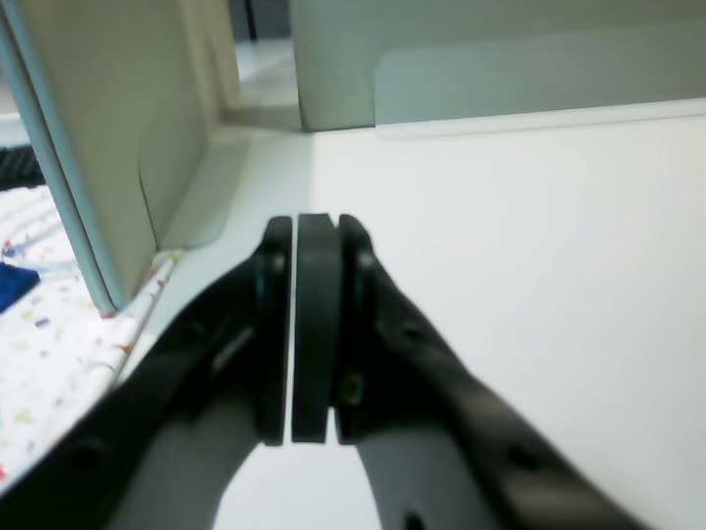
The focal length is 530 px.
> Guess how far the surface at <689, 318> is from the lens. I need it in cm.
roughly 36.0 cm
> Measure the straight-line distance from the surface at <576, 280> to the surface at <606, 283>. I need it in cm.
roughly 2.0 cm
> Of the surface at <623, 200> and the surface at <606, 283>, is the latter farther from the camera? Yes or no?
no
